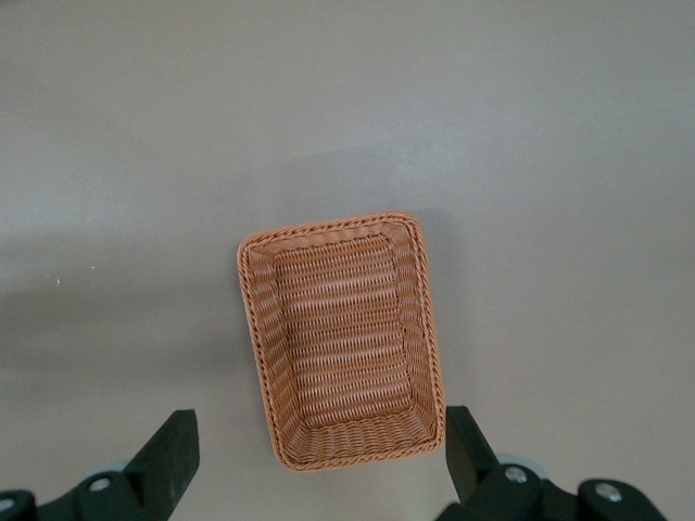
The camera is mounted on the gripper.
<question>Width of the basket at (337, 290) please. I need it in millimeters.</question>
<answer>238 mm.</answer>
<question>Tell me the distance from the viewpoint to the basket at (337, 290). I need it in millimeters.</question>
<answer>604 mm.</answer>
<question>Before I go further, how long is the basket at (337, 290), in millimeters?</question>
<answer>334 mm.</answer>
